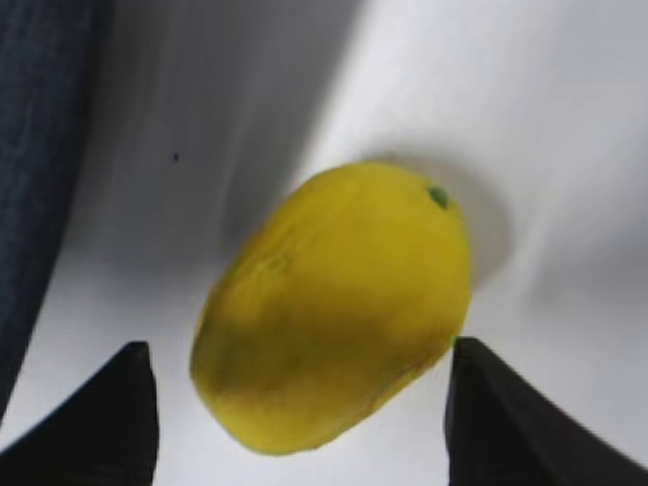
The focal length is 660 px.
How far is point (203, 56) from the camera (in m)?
0.16
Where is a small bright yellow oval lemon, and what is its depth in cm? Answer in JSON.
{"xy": [340, 304], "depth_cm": 12.0}
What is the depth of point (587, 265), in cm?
14.0
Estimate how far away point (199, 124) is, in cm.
16.8
